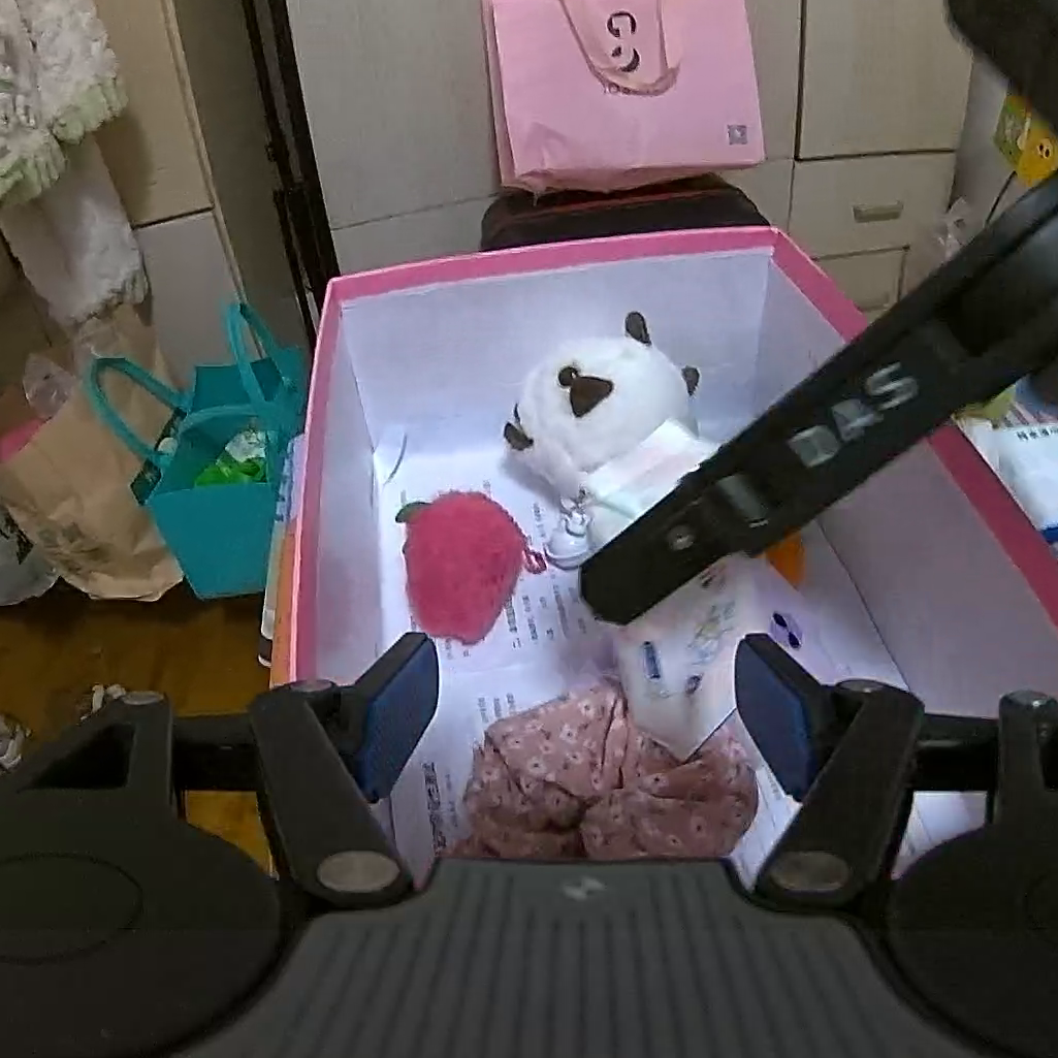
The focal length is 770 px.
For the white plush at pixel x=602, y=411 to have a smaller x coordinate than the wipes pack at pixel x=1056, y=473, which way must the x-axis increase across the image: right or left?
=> right
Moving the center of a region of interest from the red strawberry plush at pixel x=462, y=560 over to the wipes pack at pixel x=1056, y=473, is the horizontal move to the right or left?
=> right
